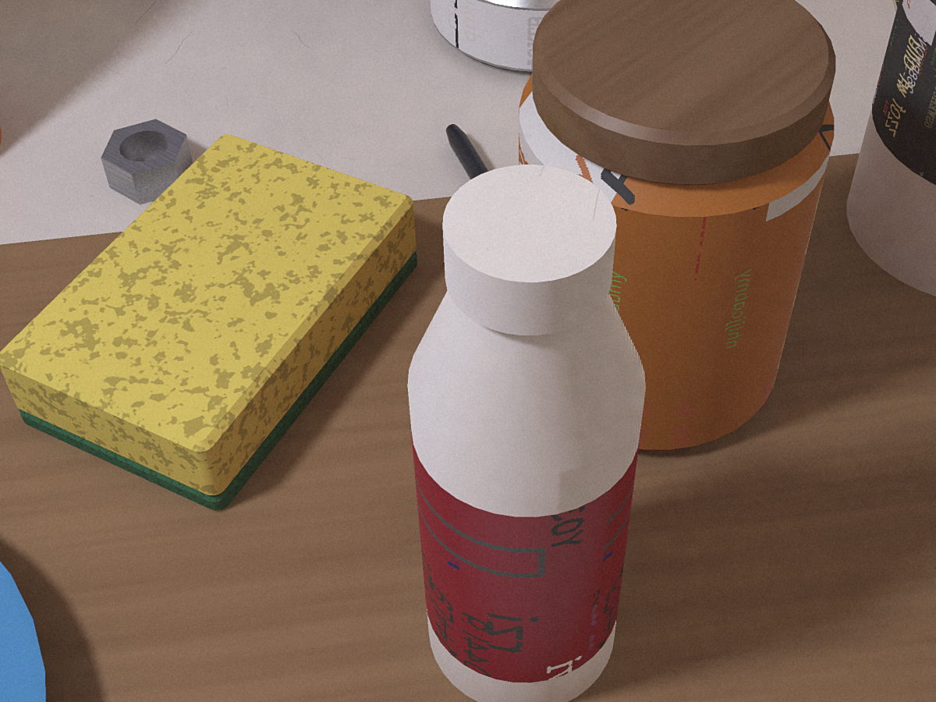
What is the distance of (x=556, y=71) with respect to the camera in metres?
0.294

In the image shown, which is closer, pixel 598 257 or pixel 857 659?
pixel 598 257

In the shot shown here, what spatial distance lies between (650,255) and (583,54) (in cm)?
4.9

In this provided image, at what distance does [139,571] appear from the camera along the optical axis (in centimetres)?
33.9

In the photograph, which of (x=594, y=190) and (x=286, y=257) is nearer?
(x=594, y=190)

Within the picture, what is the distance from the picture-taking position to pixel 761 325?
0.328 m

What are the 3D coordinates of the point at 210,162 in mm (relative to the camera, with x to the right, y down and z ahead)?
(-81, -59, 404)

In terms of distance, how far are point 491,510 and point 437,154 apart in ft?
0.745

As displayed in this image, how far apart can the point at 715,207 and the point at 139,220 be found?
0.596 feet

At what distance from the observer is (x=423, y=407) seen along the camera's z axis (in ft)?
0.806

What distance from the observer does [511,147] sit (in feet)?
1.493

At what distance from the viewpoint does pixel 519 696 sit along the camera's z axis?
0.304m

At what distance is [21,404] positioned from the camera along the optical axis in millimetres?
363

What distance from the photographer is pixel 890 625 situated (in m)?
0.323

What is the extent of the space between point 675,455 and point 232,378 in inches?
4.86

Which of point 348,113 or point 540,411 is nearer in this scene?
point 540,411

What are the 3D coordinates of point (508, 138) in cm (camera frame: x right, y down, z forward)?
(1.5, -7.5, 45.8)
